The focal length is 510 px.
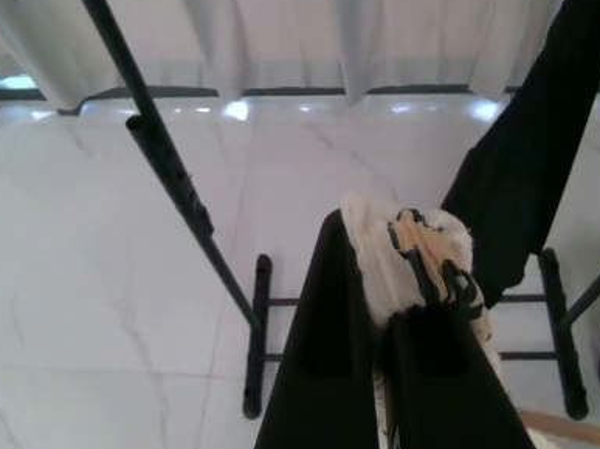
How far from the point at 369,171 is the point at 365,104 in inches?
10.58

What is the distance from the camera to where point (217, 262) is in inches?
36.21

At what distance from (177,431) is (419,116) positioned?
1.12 metres

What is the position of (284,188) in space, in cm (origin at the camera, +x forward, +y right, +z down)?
(147.3, -4.1, -10.4)

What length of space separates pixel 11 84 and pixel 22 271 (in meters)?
0.72

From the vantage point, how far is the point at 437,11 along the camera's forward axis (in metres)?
1.37

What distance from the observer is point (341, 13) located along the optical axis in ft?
4.48

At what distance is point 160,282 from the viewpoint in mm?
1351

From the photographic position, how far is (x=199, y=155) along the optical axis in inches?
61.90

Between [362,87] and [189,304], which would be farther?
[362,87]

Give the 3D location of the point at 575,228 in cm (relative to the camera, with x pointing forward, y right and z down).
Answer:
(128.8, 73.0, 1.1)

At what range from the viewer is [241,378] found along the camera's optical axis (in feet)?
3.92

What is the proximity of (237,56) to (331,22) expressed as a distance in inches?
11.99

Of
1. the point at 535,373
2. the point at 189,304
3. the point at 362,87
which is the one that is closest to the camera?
the point at 535,373

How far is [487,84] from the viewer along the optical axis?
4.924 ft

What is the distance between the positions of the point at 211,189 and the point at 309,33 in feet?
1.77

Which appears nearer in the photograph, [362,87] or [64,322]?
[64,322]

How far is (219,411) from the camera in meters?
1.16

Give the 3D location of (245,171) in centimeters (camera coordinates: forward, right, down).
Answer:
(152.0, -15.8, -15.9)

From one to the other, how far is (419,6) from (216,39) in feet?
1.92

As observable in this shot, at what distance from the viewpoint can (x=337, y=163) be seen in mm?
1498

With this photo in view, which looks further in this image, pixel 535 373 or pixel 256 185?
pixel 256 185

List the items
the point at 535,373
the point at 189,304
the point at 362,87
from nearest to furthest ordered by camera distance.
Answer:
the point at 535,373
the point at 189,304
the point at 362,87
